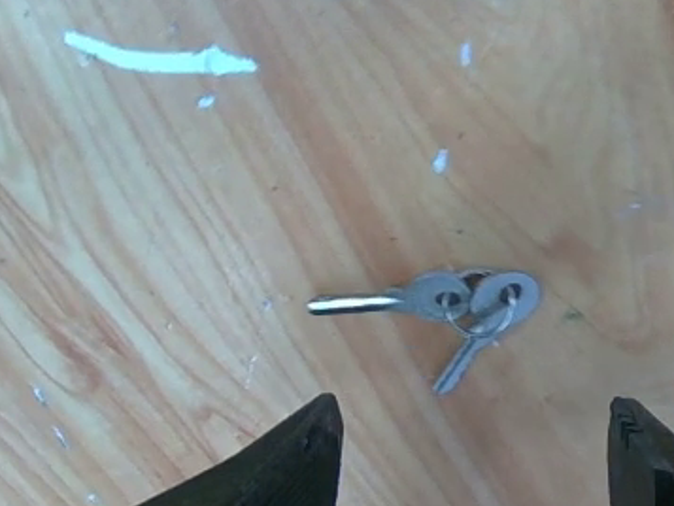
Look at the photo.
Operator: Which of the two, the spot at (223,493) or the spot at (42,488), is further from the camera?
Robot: The spot at (42,488).
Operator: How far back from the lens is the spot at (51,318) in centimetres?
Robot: 18 centimetres.
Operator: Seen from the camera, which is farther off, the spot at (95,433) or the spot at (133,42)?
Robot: The spot at (95,433).
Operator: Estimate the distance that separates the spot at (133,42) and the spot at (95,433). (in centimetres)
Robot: 8 centimetres.
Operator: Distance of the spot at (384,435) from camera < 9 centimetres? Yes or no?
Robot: No.
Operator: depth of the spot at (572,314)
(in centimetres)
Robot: 17 centimetres.
